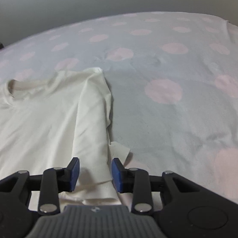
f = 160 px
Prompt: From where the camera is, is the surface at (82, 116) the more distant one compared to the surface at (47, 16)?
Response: No

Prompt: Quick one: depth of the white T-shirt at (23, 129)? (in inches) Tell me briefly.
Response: Looks like 10.8 in.

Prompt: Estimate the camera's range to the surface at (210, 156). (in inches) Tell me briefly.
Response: 7.6 in, roughly.

